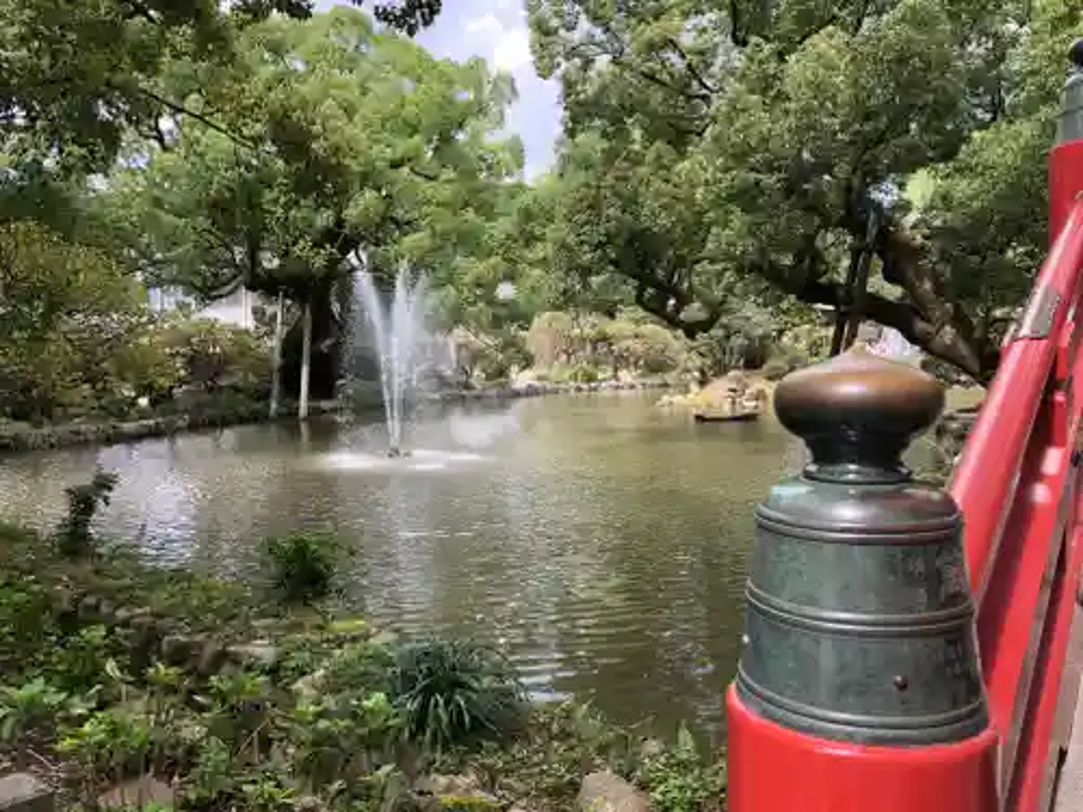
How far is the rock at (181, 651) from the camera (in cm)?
407.0
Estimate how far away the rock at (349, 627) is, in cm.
462.5
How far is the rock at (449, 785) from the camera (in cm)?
292.9
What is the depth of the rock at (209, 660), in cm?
398.2
